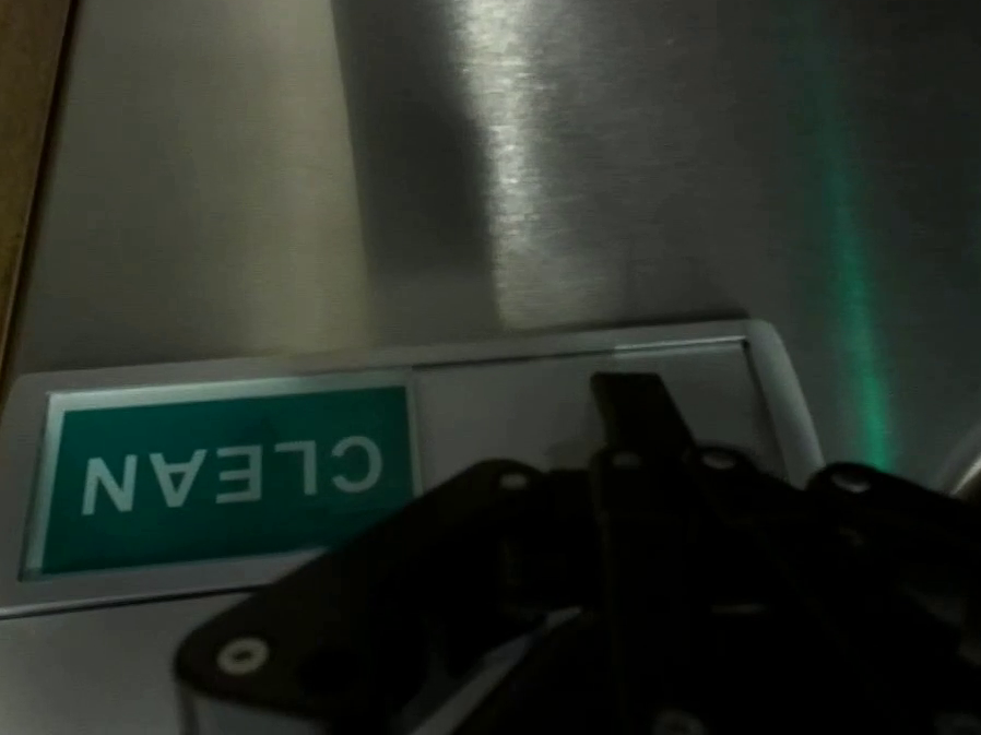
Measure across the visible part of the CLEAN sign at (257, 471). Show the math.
Actual size ≈ 7.8 cm
Edge pixels: (41, 487), (413, 460)
Size in pixels = sqrt((413 - 41)^2 + (487 - 460)^2) = 373 px
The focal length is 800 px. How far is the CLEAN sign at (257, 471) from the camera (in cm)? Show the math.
Depth = focal length * actual size / size in pixels = 800 * 7.8 / 373 = 16.7 cm
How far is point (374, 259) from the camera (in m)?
0.20
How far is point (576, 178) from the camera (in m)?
0.22
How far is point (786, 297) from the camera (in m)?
0.21
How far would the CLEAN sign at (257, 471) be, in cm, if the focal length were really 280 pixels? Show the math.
Depth = focal length * actual size / size in pixels = 280 * 7.8 / 373 = 5.9 cm
